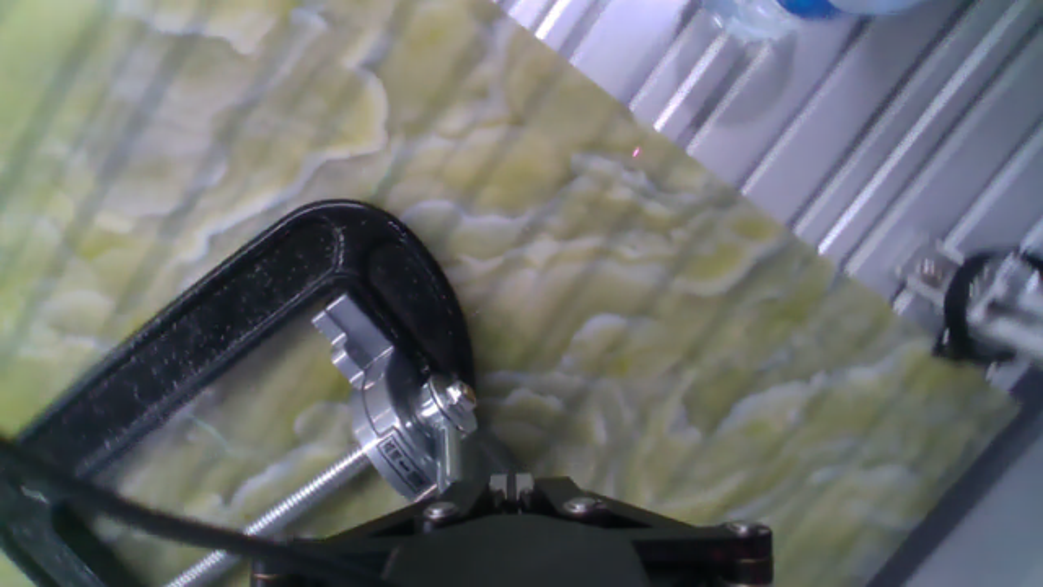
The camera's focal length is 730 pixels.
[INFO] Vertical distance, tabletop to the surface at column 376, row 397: 0.072 m
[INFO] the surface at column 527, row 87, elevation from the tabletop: 0.000 m
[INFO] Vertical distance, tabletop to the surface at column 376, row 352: 0.031 m
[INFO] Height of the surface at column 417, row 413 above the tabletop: 0.069 m
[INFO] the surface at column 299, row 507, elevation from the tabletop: 0.018 m
